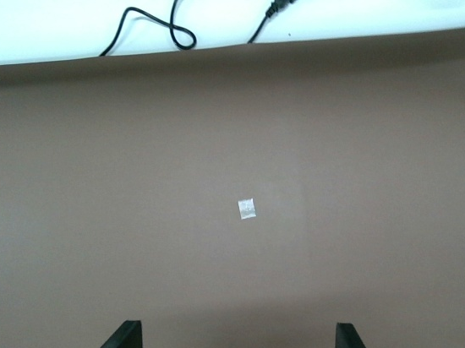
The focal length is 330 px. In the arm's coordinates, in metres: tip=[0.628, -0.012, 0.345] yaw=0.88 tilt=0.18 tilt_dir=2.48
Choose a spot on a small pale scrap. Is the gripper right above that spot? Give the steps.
Small pale scrap: pixel (247, 210)
Spot straight below the gripper: (256, 266)
Gap right in the image ~ -0.013 m
Gap up in the image ~ 0.088 m
Image right, in the arm's axes = (cos(yaw), sin(yaw)) = (cos(0.88), sin(0.88)) = (0.637, 0.771)
Image up, in the arm's axes = (-sin(yaw), cos(yaw)) = (-0.771, 0.637)
Move = gap right * image right + gap up * image up = -0.013 * (0.637, 0.771) + 0.088 * (-0.771, 0.637) = (-0.076, 0.046) m
New position = tip + move = (0.628, -0.012) + (-0.076, 0.046) = (0.552, 0.034) m
Length of the move = sqrt((-0.076)**2 + 0.046**2) = 0.089 m
Lined up (within 0.02 m)? 0.089 >= 0.02, so no
